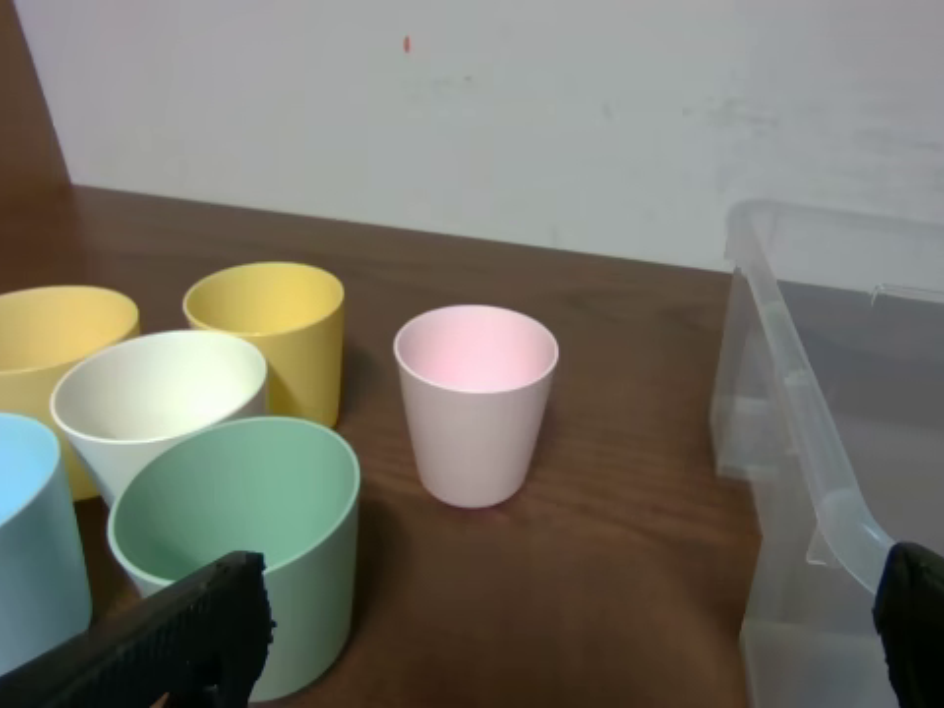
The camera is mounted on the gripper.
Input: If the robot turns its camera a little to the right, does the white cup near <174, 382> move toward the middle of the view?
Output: no
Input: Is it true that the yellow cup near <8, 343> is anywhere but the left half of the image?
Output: no
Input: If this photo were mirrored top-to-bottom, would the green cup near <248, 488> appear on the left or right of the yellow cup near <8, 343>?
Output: right
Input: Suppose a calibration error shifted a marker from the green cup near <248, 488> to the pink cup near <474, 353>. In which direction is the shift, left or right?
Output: right
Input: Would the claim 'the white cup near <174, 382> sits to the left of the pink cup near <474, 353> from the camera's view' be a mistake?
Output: no
